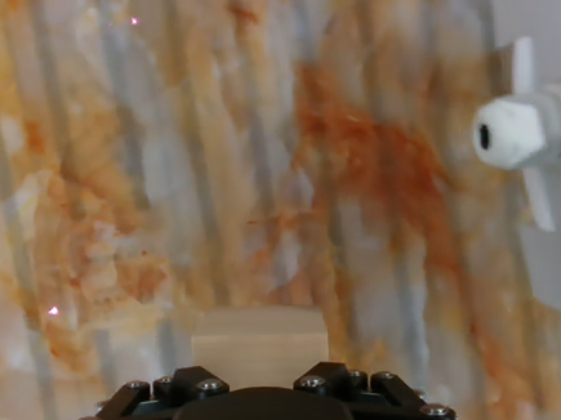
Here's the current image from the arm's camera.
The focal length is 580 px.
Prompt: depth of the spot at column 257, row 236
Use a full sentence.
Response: Along the camera's viewing axis, the spot at column 257, row 236 is 37.5 cm out.

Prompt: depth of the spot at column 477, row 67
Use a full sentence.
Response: Along the camera's viewing axis, the spot at column 477, row 67 is 38.3 cm out.

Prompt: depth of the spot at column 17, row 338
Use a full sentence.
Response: Along the camera's viewing axis, the spot at column 17, row 338 is 36.4 cm out.

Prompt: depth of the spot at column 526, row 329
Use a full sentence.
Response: Along the camera's viewing axis, the spot at column 526, row 329 is 39.7 cm out.

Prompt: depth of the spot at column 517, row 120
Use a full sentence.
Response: Along the camera's viewing axis, the spot at column 517, row 120 is 21.5 cm out.

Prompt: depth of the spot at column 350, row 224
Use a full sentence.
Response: Along the camera's viewing axis, the spot at column 350, row 224 is 38.1 cm out.

